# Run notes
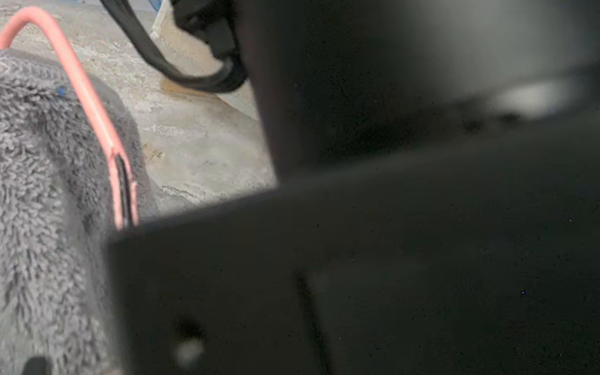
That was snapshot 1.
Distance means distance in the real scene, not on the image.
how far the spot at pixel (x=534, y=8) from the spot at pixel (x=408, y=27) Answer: roughly 0.010 meters
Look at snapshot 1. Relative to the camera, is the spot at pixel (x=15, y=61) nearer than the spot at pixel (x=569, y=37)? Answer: nope
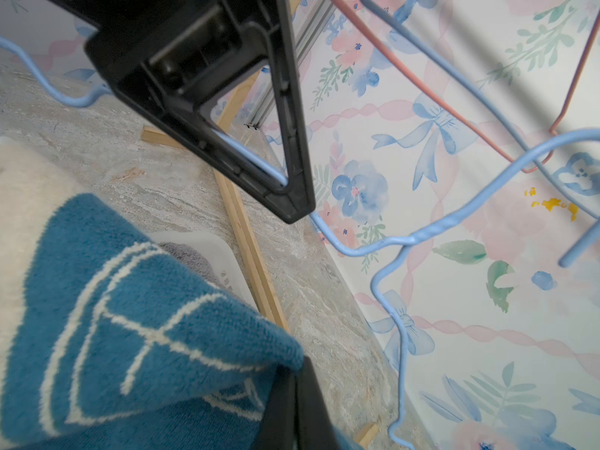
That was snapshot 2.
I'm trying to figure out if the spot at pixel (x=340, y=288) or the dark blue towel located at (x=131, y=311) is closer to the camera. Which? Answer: The dark blue towel located at (x=131, y=311) is closer to the camera.
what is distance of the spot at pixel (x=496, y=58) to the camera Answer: The camera is 0.450 meters from the spot at pixel (x=496, y=58).
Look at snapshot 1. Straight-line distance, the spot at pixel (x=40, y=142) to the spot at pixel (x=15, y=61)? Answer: About 0.023 meters, straight-line.
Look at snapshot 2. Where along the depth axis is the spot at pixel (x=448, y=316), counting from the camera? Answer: Maybe 0.527 meters.
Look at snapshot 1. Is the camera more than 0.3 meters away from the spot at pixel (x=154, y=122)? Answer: yep
